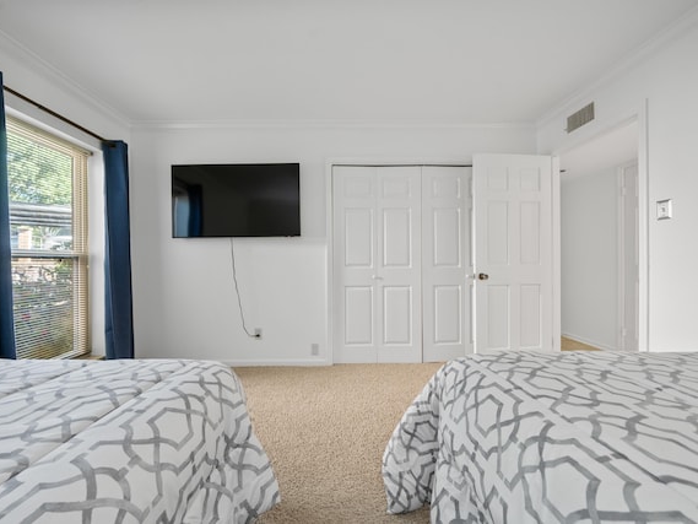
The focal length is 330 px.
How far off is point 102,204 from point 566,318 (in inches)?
223

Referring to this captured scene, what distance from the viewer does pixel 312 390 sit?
2.65m

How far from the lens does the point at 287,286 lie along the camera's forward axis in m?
3.33

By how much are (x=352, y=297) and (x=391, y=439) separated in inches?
79.5

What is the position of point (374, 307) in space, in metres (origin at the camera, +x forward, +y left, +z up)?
(3.36, -0.26, -0.46)

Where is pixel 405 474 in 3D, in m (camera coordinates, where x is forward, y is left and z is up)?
(1.31, -0.22, -0.83)

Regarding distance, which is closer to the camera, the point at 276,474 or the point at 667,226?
the point at 276,474

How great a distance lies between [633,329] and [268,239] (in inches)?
163

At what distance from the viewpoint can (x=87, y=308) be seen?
2.91 meters

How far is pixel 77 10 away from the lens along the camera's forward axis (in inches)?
71.1

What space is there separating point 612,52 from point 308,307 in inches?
120

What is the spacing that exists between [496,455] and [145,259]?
347cm

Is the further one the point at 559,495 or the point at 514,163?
the point at 514,163

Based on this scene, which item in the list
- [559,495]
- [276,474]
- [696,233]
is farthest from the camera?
[696,233]

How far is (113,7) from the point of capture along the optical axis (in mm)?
1779

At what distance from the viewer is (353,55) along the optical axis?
7.22 feet

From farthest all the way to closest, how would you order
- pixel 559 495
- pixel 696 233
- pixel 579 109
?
pixel 579 109
pixel 696 233
pixel 559 495

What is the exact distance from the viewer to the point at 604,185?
410 centimetres

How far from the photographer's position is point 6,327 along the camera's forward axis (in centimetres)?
189

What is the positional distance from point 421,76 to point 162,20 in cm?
170

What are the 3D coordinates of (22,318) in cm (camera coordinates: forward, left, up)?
(232, 229, -40)

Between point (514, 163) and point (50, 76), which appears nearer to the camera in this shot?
point (50, 76)

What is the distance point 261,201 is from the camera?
3212 millimetres
